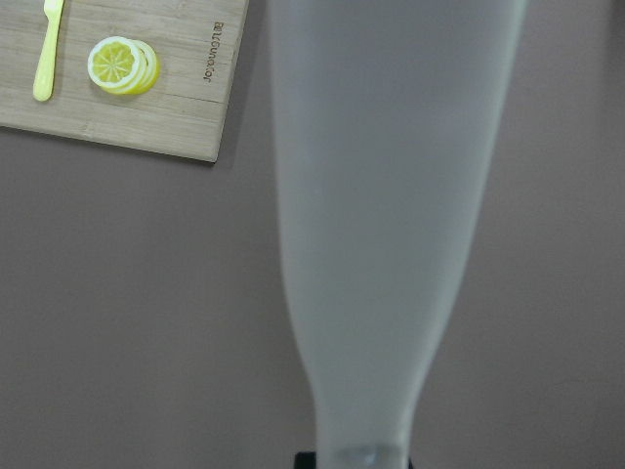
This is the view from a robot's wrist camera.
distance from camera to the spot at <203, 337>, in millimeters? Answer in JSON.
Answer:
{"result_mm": 492}
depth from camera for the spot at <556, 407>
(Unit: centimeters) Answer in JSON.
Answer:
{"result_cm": 46.8}
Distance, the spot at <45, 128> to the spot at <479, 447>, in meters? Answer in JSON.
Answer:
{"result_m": 0.586}
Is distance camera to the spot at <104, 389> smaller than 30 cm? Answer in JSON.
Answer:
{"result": false}
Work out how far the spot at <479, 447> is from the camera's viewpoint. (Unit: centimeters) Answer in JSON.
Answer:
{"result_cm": 46.9}
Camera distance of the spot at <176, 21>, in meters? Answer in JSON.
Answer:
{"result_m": 0.512}
